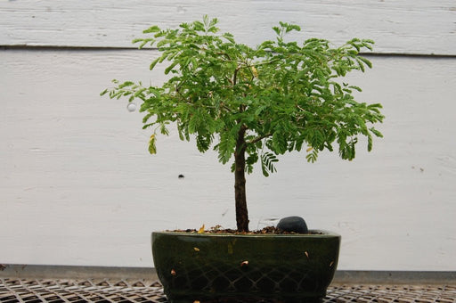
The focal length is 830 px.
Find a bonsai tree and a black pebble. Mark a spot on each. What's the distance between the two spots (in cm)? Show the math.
Bonsai tree: at (253, 96), depth ≈ 102.2 cm
Black pebble: at (293, 225), depth ≈ 111.1 cm
Gap across the image ≈ 17.5 cm
Depth gap = 111.1 - 102.2 = 8.9 cm
Total distance = sqrt(gap across the image^2 + depth gap^2) = sqrt(17.5^2 + 8.9^2) = 19.6 cm
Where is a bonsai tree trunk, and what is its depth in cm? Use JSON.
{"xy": [240, 182], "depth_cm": 110.0}
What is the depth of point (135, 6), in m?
1.417
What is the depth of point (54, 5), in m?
1.415
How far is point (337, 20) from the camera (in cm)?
141.9
